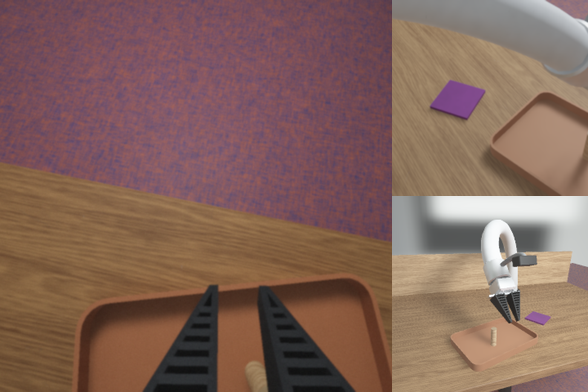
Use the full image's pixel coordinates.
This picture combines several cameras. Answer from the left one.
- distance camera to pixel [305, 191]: 1075 millimetres
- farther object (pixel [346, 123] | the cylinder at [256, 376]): Pixel [346, 123]
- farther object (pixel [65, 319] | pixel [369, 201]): Pixel [369, 201]
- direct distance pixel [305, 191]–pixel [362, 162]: 300 millimetres
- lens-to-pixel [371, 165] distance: 1096 millimetres
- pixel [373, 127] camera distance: 1152 millimetres
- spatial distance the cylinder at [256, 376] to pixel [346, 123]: 1254 millimetres
